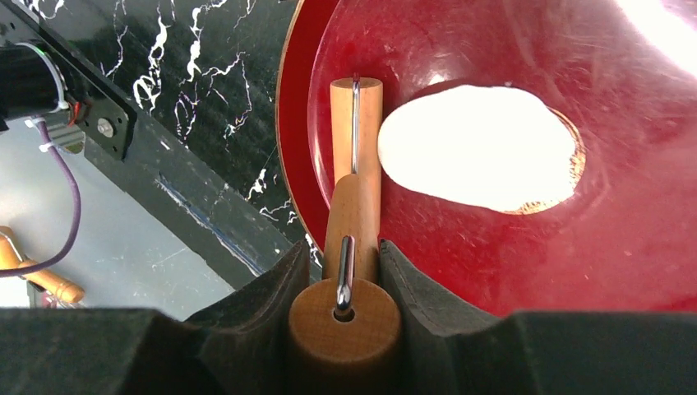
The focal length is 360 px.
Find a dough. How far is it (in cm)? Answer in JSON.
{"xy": [477, 146], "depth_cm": 20.9}
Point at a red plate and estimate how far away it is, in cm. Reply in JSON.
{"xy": [601, 253], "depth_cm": 21.3}
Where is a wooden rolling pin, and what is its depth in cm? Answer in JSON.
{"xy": [62, 287], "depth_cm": 59.0}
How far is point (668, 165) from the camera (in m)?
0.180
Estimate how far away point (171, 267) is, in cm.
44.0
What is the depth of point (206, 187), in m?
0.344
